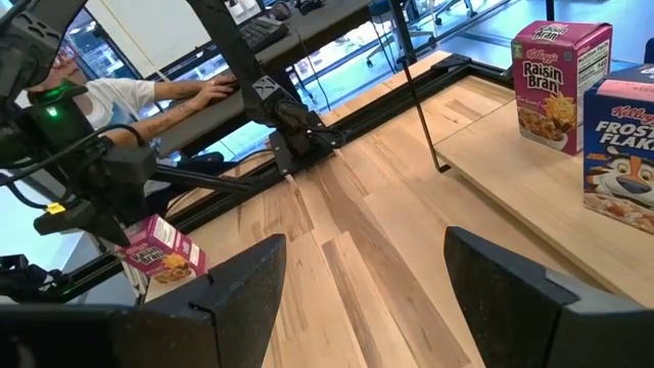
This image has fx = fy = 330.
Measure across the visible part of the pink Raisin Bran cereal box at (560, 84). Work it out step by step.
Physical size ~ 12.9 cm
Opposite edges: (558, 149), (562, 22)
Size in the image = sqrt((562 - 558)**2 + (149 - 22)**2) = 127 px
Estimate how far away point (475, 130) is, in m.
0.454
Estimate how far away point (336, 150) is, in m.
0.654
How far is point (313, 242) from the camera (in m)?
0.492
